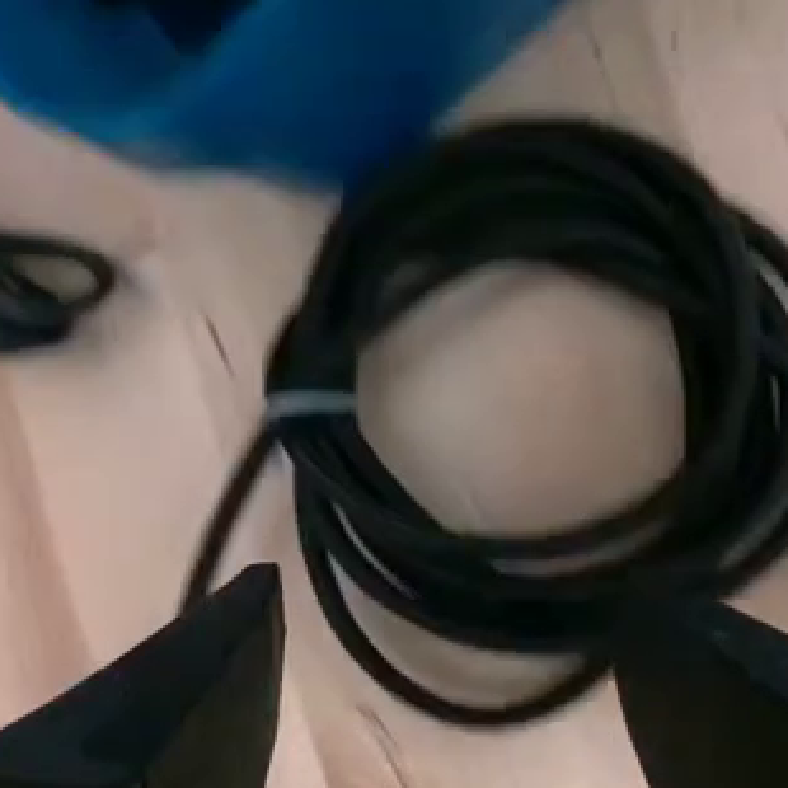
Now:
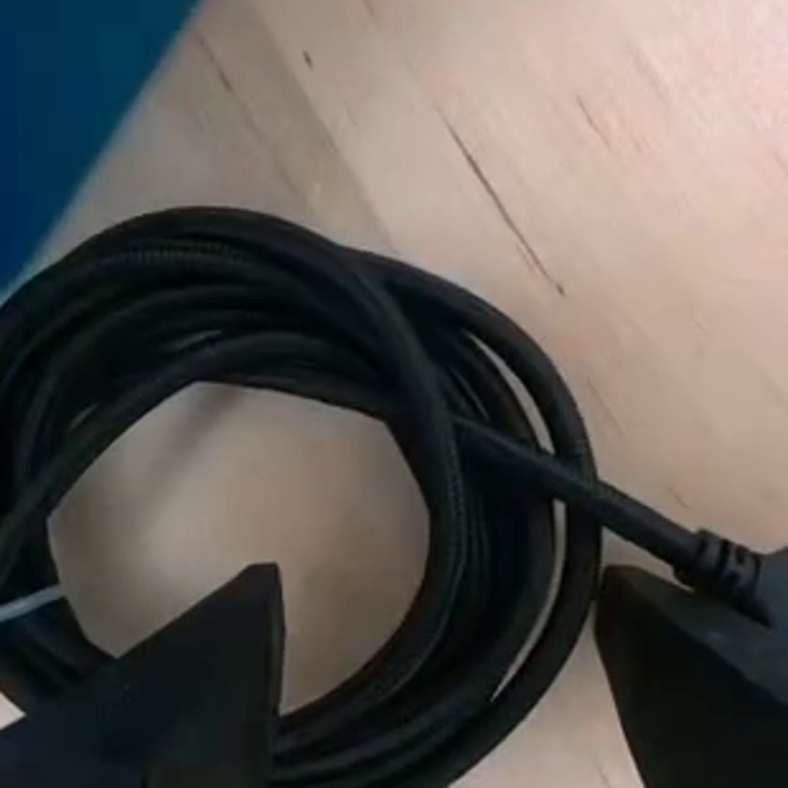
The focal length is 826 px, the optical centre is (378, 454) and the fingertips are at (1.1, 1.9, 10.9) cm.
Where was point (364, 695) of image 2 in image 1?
[605, 543]
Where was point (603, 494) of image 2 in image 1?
out of view
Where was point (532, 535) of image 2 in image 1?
[787, 433]
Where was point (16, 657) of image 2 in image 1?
[313, 445]
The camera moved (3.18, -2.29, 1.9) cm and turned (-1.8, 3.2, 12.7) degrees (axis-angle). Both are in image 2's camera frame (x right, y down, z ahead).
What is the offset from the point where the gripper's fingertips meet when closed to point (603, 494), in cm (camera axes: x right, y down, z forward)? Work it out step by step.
Same point in image 1: out of view, so can't triangulate
Depth: about 9.7 cm
Right of the camera = (x - centre x) * depth / focal length = (603 - 378) * 9.7 / 826 = 2.6 cm
Down from the camera = (y - centre y) * depth / focal length = (494 - 454) * 9.7 / 826 = 0.5 cm
Offset = (right, down, depth) - fingertips = (2.6, 0.5, 9.7) - (1.1, 1.9, 10.9) = (1.5, -1.4, -1.2) cm
Is that point where the fingertips would close? maybe
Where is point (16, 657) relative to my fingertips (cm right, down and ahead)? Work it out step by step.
Same point in image 1: (313, 445)
Lens distortion: small
With the camera's turn undone = (313, 445) rotated by (1.8, -3.2, -12.7) degrees = (263, 439)
Disparity in x = 263 - 16 = 247 px
Pixels from centre = 263 - 378 = -115 px
Depth = (focal length * move right - pixels from centre * move ahead) / disparity = (826 * 3.18 - (-115) * 1.9) / 247 = (2626.68 - (-218.5)) / 247 = 2845.18 / 247 = 11.5 cm
Right of the camera = (x - centre x) * depth / focal length = (16 - 378) * 11.5 / 826 = -5.0 cm
Down from the camera = (y - centre y) * depth / focal length = (657 - 454) * 11.5 / 826 = 2.8 cm
Offset = (right, down, depth) - fingertips = (-5.0, 2.8, 11.5) - (1.1, 1.9, 10.9) = (-6.1, 0.9, 0.6) cm
Is that point where the fingertips would close? no
